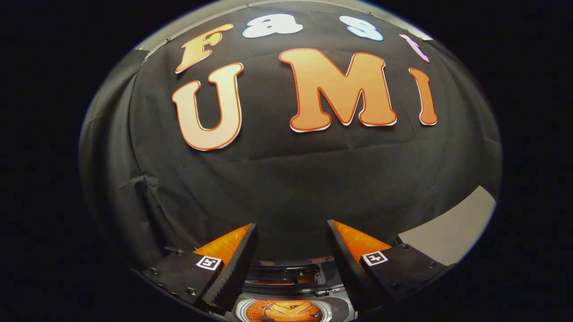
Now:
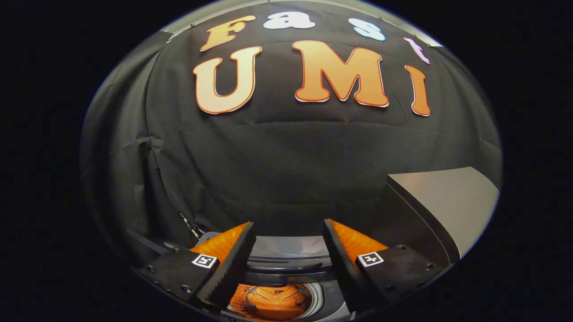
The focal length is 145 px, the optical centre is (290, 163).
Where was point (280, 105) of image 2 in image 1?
[274, 138]
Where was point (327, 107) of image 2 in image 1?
[328, 135]
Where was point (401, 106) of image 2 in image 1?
[409, 119]
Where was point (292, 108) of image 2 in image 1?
[288, 141]
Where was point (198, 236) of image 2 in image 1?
hidden
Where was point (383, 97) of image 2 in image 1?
[391, 113]
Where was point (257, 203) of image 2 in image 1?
[264, 233]
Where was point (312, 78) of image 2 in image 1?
[308, 99]
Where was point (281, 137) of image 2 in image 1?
[281, 173]
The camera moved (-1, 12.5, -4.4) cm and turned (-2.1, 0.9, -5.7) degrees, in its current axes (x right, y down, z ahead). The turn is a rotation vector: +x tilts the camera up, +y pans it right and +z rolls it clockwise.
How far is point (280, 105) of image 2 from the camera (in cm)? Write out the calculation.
Match in image 1: (274, 138)
Lens distortion: too large to triangulate
Depth ≈ 48.3 cm
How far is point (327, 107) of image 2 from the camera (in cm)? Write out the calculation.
Match in image 1: (328, 135)
Lens distortion: too large to triangulate
Depth ≈ 47.5 cm
